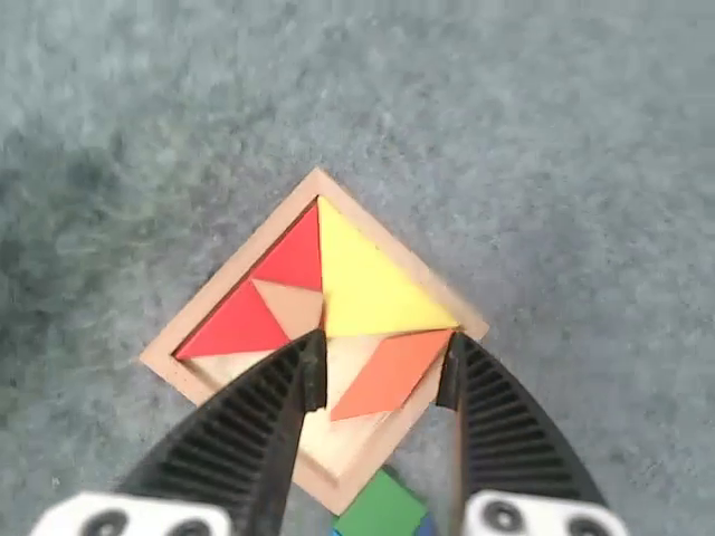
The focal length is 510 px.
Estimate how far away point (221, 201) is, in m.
0.249
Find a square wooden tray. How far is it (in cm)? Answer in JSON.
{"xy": [179, 359], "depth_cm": 24.3}
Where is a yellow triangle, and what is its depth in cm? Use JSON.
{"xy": [364, 285], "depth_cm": 26.1}
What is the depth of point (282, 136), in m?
0.255
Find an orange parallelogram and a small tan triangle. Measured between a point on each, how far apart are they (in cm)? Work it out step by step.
Orange parallelogram: pixel (390, 373), depth ≈ 25.9 cm
Small tan triangle: pixel (293, 304), depth ≈ 25.2 cm
Difference in the image plane ≈ 6.1 cm
Depth difference = 25.9 - 25.2 = 0.7 cm
Distance = √(difference in the image plane² + depth difference²) = √(6.1² + 0.7²) = 6.1 cm
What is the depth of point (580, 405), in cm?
28.6
